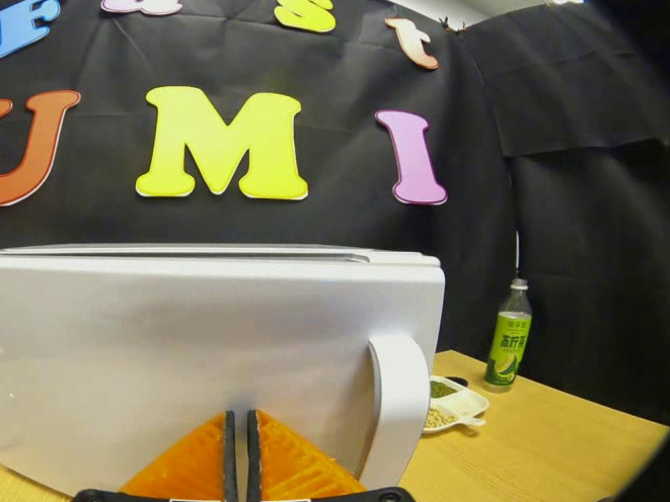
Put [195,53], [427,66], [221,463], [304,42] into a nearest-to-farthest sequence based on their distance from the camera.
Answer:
1. [221,463]
2. [195,53]
3. [304,42]
4. [427,66]

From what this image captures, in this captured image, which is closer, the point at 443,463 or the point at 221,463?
the point at 221,463

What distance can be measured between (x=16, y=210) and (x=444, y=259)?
93.0cm

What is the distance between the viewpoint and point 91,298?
10.7 centimetres

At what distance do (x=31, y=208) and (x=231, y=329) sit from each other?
1.844 feet

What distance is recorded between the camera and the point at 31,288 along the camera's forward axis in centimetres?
9.8

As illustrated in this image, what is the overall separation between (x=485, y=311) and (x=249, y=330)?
878mm

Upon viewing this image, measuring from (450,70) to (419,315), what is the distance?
3.523 feet

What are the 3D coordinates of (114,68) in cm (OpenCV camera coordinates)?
(-42.1, -46.4, 46.4)

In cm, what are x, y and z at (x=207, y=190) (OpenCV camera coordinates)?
(-22.8, -13.0, 55.2)

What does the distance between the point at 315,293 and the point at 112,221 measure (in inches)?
19.91

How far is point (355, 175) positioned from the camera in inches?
26.88

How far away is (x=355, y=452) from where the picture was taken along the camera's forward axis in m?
0.138

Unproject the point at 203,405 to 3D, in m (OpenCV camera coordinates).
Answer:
(-0.056, 0.079, 0.120)

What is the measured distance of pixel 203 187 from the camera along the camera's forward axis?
0.548m

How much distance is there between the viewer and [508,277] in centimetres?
89.9

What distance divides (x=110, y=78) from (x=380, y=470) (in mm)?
785

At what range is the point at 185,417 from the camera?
0.118 metres

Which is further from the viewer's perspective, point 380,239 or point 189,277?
point 380,239

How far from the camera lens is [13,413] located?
0.300ft

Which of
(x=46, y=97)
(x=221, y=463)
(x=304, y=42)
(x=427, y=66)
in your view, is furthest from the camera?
(x=427, y=66)

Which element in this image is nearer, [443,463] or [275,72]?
[443,463]

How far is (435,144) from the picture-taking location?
2.598 feet
